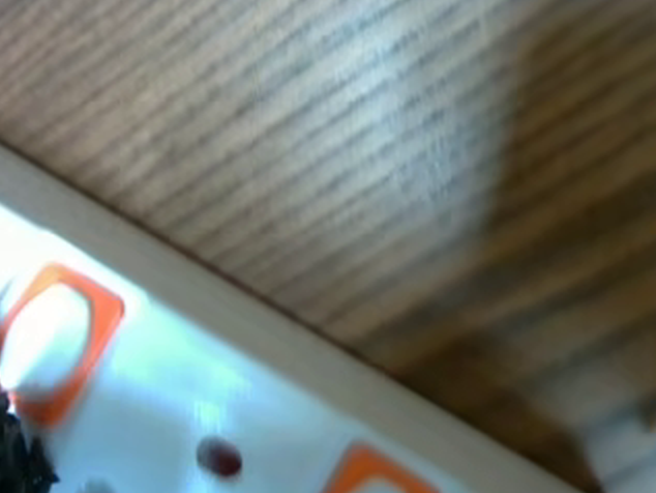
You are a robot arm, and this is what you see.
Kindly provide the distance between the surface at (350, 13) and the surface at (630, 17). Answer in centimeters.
Looks like 4.2 centimeters.

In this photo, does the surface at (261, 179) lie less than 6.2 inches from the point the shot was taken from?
Yes.

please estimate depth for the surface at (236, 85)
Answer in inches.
I'd say 4.4 inches.

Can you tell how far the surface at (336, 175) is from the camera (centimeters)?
It's 11.0 centimeters away.

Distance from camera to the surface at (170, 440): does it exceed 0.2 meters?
No.

